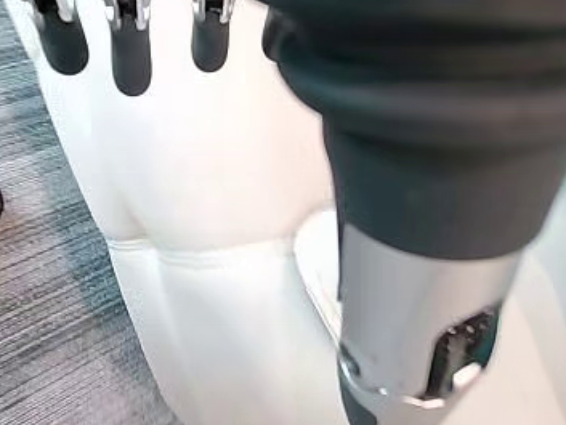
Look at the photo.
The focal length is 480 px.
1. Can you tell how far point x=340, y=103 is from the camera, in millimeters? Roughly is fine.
62 mm.
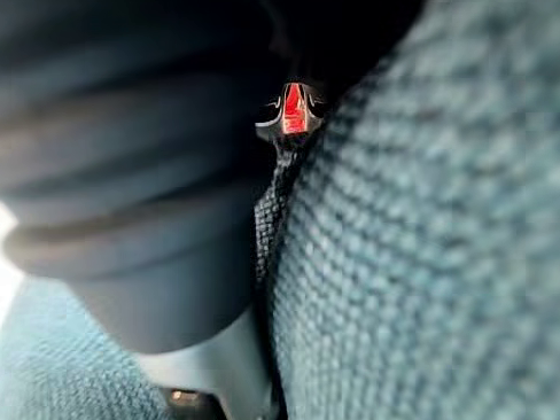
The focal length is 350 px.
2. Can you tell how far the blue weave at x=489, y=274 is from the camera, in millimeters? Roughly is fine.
40 mm.
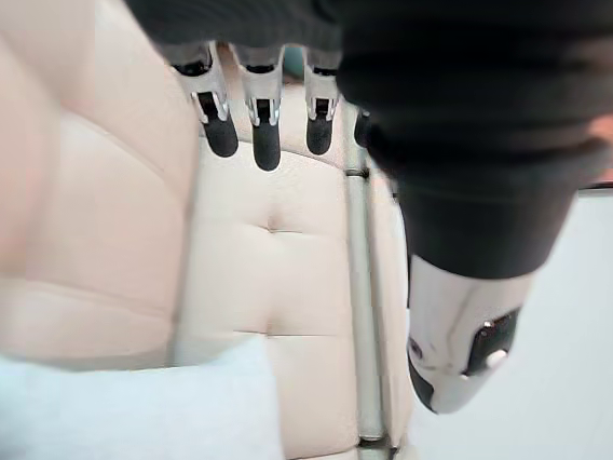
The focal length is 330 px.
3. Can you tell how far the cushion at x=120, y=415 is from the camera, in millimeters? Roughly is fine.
291 mm.
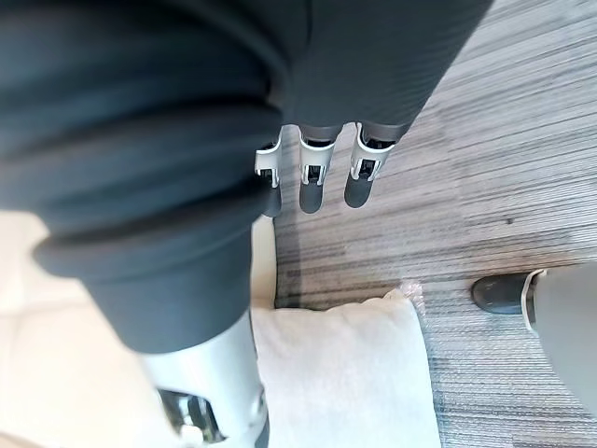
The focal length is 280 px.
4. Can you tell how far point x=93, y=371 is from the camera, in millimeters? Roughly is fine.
350 mm.
